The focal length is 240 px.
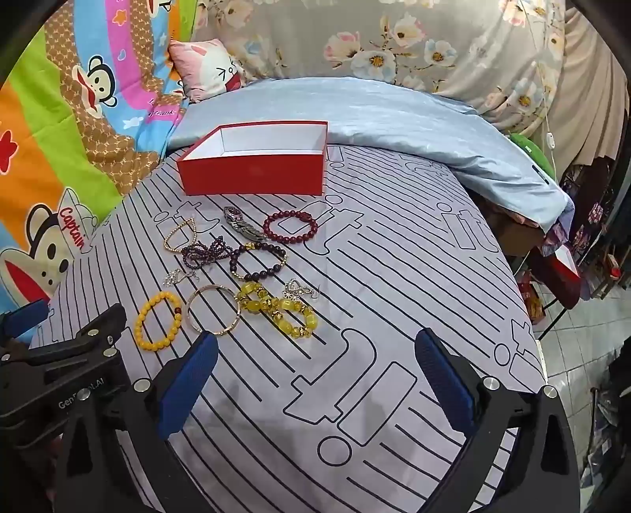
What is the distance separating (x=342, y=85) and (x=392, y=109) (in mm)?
409

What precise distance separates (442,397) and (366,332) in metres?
0.135

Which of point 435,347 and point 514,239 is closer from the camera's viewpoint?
point 435,347

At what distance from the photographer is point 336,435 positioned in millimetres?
152

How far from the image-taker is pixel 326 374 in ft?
0.611

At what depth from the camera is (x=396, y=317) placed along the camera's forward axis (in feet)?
0.730

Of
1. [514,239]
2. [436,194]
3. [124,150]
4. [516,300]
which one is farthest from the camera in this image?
[514,239]

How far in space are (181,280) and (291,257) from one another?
0.426 feet

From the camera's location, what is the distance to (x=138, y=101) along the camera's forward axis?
1.546 feet

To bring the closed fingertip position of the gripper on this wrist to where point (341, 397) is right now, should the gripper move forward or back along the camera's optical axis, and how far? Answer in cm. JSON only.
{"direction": "forward", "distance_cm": 4.4}

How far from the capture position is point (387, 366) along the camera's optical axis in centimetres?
19.1

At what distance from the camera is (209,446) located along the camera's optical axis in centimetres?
13.8

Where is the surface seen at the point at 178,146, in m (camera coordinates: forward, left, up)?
(0.494, 0.352, 0.302)

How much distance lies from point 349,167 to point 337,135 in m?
0.115

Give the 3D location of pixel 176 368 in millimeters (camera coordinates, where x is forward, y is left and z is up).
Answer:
(75, 53, -39)

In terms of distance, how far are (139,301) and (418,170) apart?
504 mm

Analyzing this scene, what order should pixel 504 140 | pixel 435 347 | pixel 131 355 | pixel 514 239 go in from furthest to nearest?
pixel 504 140 > pixel 514 239 > pixel 131 355 > pixel 435 347

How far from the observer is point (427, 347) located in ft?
0.325

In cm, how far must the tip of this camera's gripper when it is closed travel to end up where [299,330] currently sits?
8.3

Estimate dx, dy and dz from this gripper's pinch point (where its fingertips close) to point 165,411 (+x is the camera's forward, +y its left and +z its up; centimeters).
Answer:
(-7.2, 5.0, -1.1)

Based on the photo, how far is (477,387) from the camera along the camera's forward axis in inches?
2.51

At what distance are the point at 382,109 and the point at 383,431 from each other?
0.817 metres

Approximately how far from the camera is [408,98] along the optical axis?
2.778 feet

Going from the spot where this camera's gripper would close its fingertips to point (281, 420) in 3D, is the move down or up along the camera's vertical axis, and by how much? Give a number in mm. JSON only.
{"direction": "down", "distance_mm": 82}

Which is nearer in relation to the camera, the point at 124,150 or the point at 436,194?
the point at 436,194

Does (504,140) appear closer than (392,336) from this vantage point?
No

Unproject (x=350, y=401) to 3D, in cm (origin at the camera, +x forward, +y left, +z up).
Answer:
(17.0, -2.6, -10.7)
